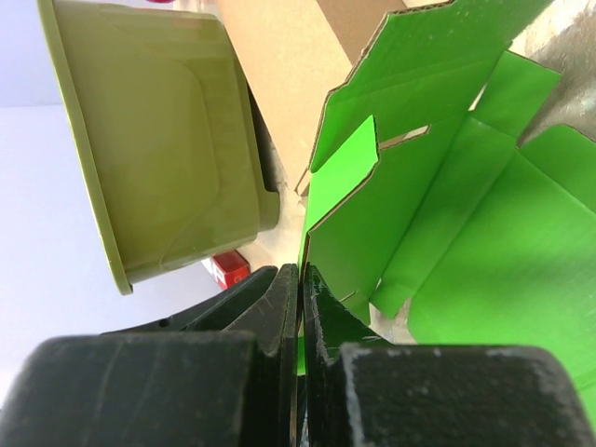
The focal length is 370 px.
Checking pixel 199,305 against pixel 239,325, the one with less depth is pixel 239,325.
Of the pair pixel 103,105 and pixel 300,161, the one farther out is pixel 103,105.
Between pixel 507,65 and pixel 454,294, the one that lies farther from the camera is pixel 454,294.
From the viewpoint of this photo, pixel 51,247 is 70.9 cm away.
Pixel 300,161 and pixel 199,305 are 12.1 cm apart.
Pixel 51,247 and pixel 239,325 are 78.7 cm apart.
